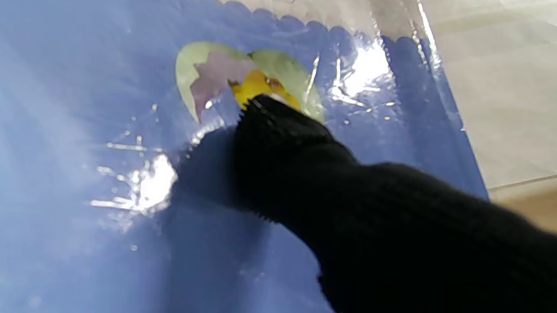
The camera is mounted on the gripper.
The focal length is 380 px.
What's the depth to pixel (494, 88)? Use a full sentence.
Looking through the camera, pixel (494, 88) is about 53.8 centimetres away.

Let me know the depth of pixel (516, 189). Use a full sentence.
Pixel (516, 189) sits 51.4 centimetres from the camera.

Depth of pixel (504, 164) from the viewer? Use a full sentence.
Relative to the camera, pixel (504, 164) sits at a depth of 51.8 centimetres.

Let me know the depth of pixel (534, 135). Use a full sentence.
Judging by eye, pixel (534, 135) is 52.8 centimetres from the camera.

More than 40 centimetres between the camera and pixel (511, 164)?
yes

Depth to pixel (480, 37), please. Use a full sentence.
The range from the camera to pixel (480, 37) is 55.4 centimetres.

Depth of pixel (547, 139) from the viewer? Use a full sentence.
Along the camera's viewing axis, pixel (547, 139) is 52.7 centimetres out.

